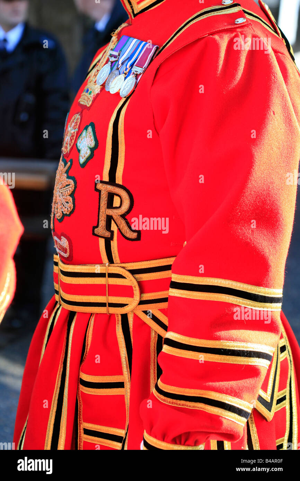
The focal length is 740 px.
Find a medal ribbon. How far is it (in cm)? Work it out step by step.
Pixel: (145, 59)
Edge pixels: (137, 83), (153, 45)
Size in the image = sqrt((153 - 137)^2 + (83 - 45)^2) = 41 px
True size ≈ 6.7 cm
Distance = focal length * true size / size in the image = 740 * 6.7 / 41 = 120.9 cm
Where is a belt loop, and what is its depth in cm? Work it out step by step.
Pixel: (107, 287)
Edge pixels: (107, 262), (107, 313)
Size in the image = 313 - 262 = 51 px
True size ≈ 8.5 cm
Distance = focal length * true size / size in the image = 740 * 8.5 / 51 = 123.3 cm
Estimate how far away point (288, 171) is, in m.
1.112
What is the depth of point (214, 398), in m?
1.052
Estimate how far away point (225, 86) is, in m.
1.083
